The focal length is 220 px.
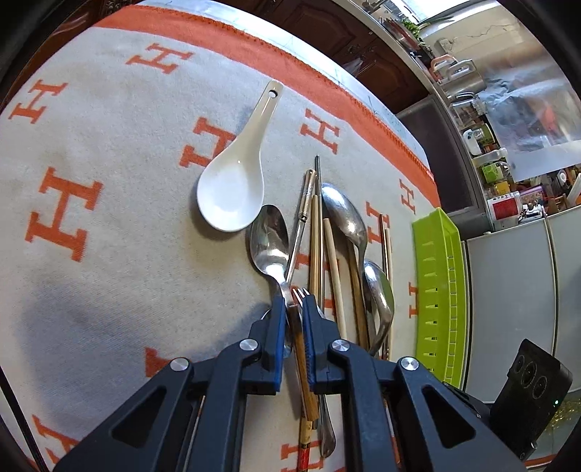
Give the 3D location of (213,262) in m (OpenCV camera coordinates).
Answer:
(-0.042, 0.009, 0.118)

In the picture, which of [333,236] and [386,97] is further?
[386,97]

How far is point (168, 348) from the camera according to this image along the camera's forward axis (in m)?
0.093

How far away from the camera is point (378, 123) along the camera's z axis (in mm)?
296

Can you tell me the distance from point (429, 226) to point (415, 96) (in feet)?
3.009

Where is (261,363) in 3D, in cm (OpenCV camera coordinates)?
(-1.0, 4.3, 7.3)

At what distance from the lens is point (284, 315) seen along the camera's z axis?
0.327 feet

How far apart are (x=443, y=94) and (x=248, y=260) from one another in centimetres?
122.6

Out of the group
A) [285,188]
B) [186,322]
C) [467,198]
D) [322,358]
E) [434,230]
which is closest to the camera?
[322,358]

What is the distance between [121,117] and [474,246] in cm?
84.2

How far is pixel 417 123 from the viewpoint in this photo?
29.36 inches

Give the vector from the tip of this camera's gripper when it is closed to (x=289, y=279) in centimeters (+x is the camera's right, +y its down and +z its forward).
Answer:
(0.0, -1.4, 0.8)

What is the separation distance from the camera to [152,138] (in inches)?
4.20

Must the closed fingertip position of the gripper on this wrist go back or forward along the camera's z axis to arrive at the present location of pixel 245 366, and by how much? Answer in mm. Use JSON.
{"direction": "back", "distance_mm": 60}

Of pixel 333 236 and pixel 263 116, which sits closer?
pixel 263 116

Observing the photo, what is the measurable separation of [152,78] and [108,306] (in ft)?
0.525

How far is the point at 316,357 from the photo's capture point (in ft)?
0.241

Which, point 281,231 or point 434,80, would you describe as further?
point 434,80

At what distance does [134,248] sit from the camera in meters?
0.094

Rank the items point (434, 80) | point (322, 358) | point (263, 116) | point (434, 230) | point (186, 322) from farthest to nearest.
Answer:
1. point (434, 80)
2. point (434, 230)
3. point (263, 116)
4. point (186, 322)
5. point (322, 358)

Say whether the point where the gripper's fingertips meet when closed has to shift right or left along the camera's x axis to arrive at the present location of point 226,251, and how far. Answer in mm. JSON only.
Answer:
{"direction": "left", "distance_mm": 36}

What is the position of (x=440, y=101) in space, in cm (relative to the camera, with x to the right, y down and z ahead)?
(62.6, -60.0, 62.0)

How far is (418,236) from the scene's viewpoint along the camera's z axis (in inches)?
10.43

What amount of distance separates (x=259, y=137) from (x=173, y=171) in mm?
61

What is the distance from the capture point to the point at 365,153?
0.242 meters

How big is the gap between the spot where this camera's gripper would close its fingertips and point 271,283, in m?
0.018

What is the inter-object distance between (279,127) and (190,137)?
7.8cm
